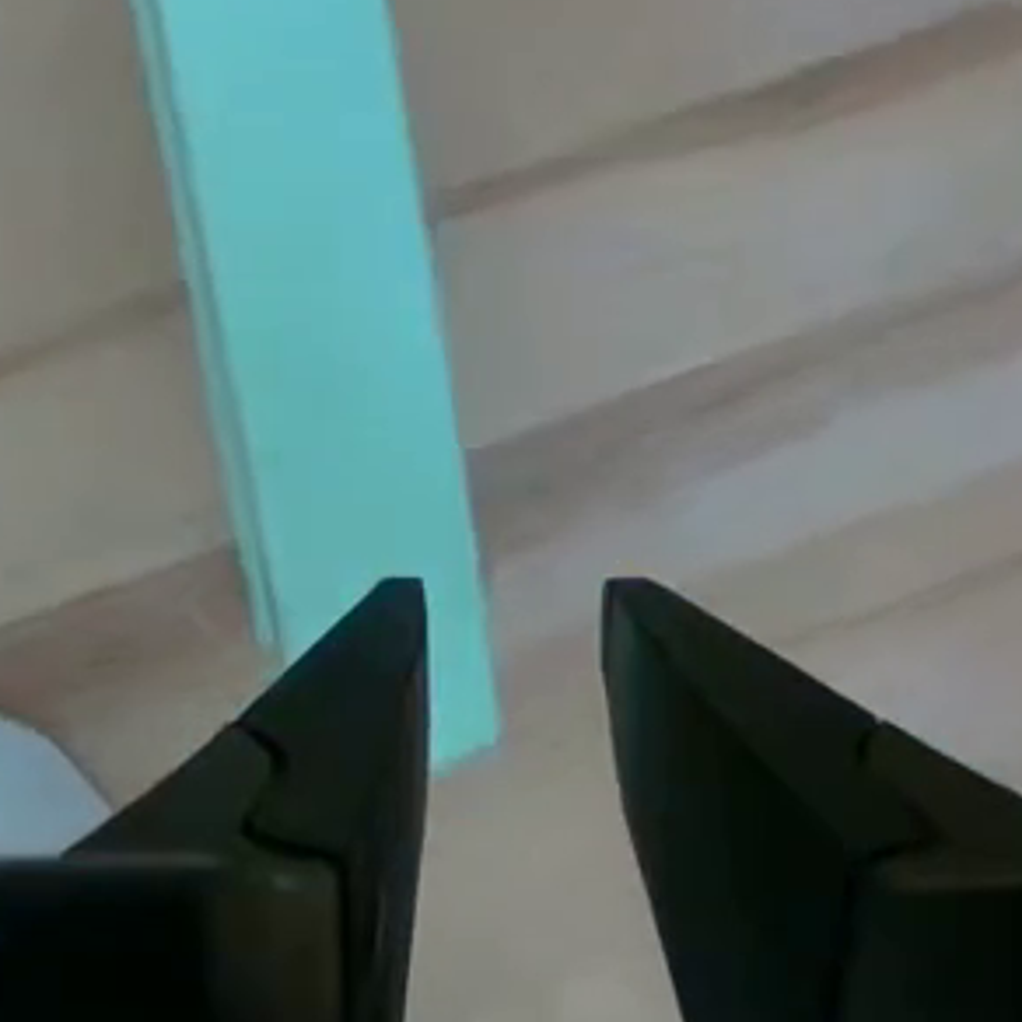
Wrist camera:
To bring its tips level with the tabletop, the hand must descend 9.2 centimetres.
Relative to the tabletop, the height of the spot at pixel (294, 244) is 4.3 centimetres.
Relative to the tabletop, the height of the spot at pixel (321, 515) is 5.1 centimetres.
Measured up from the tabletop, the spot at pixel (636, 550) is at 0.0 centimetres.
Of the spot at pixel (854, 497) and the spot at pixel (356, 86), the spot at pixel (854, 497) is lower.
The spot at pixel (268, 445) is 4.9 centimetres above the tabletop.
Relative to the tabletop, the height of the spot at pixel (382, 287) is 4.5 centimetres.
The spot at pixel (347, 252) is 4.4 centimetres above the tabletop.
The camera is 18.1 centimetres above the tabletop.
